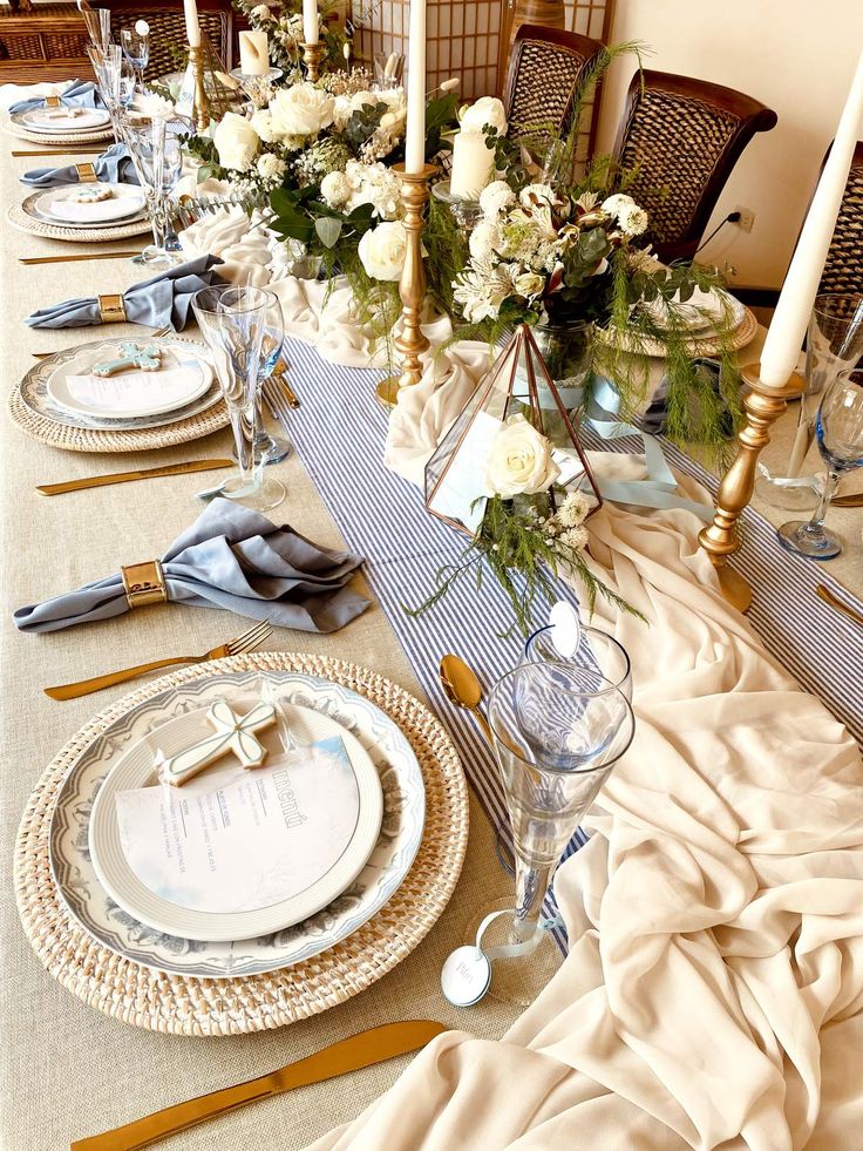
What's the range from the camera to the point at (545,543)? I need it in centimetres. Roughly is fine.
108 cm.
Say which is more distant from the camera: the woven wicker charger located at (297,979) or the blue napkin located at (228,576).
The blue napkin.
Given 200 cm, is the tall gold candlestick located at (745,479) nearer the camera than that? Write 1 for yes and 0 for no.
1
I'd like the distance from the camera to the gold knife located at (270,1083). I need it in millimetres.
809 mm.
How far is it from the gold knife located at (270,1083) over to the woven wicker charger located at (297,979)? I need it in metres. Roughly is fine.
0.06 m.
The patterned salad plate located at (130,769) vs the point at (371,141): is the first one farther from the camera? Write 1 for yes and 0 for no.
0
